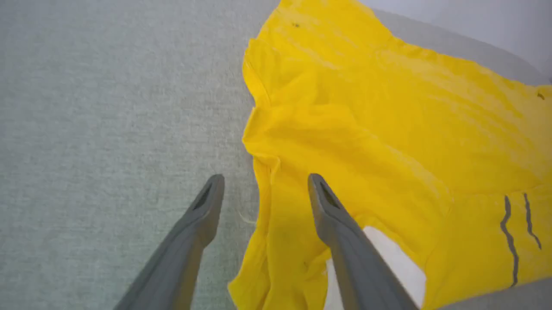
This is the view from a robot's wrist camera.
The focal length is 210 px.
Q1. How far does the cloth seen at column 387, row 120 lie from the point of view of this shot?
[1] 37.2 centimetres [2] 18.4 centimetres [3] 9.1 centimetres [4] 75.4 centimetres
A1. 2

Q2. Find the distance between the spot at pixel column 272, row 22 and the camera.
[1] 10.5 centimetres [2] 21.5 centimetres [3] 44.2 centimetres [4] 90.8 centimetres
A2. 2

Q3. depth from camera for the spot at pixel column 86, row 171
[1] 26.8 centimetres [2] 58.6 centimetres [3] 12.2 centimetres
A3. 3

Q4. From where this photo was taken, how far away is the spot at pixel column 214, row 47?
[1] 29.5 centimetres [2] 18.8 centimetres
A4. 2

